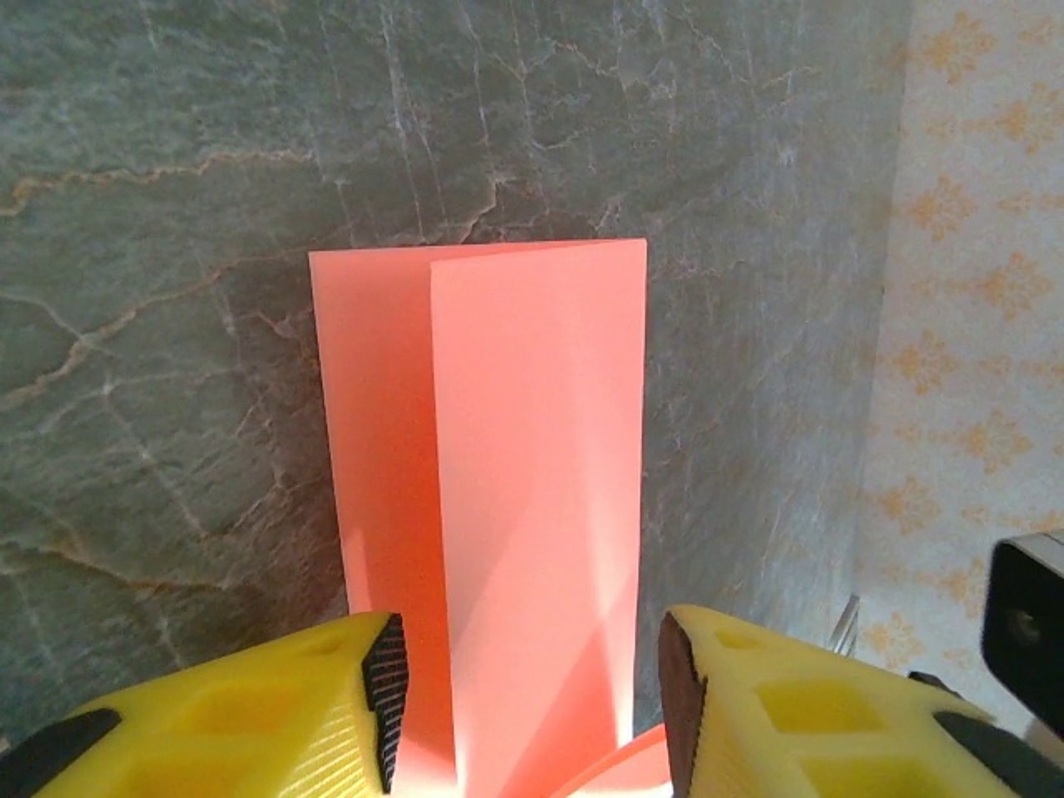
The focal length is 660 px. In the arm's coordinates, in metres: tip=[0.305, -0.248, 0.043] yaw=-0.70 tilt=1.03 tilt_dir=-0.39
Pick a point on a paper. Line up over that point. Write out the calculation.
Paper: pixel (499, 499)
Going straight down, the gripper lands at: (471, 621)
Error right in the picture ≈ 0.007 m
Error up in the picture ≈ 0.019 m
Picture right, in the arm's axes = (cos(yaw), sin(yaw)) = (cos(-0.70), sin(-0.70)) = (0.765, -0.644)
Picture up, in the arm's axes = (-sin(yaw), cos(yaw)) = (0.644, 0.765)
Move = error right × picture right + error up × picture up = 0.007 × (0.765, -0.644) + 0.019 × (0.644, 0.765) = (0.018, 0.010) m
Goal = tip + move = (0.305, -0.248) + (0.018, 0.010) = (0.323, -0.238) m
Length of the move = √(0.018² + 0.010²) = 0.021 m
Lined up before the move (within 0.02 m)? 0.021 ≥ 0.02, so no
